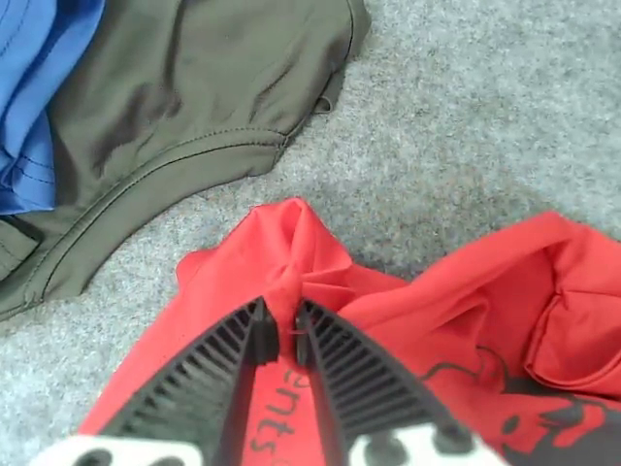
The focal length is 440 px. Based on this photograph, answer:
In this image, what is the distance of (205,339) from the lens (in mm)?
110

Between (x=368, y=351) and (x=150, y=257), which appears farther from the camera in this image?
(x=150, y=257)

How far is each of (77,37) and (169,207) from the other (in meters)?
0.079

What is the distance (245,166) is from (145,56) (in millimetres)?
68

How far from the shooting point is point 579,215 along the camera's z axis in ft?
0.697

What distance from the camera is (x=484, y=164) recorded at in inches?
8.44

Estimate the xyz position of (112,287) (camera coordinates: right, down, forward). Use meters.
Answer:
(-0.086, 0.026, 0.199)

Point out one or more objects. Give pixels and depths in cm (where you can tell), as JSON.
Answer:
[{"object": "red shirt", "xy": [436, 291]}, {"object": "table cover", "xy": [465, 116], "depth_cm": 21.5}, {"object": "olive shirt", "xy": [174, 116], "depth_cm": 20.9}]

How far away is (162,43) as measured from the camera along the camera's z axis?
8.17 inches

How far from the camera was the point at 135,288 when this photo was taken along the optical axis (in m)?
0.200

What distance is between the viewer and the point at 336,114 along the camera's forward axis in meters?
0.217

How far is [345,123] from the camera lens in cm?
21.6

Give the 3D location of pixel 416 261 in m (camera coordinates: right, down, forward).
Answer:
(0.055, 0.015, 0.211)

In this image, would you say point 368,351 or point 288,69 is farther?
point 288,69

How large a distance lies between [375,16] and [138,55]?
0.372ft

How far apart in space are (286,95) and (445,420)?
163 millimetres

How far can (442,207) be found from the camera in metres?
0.213
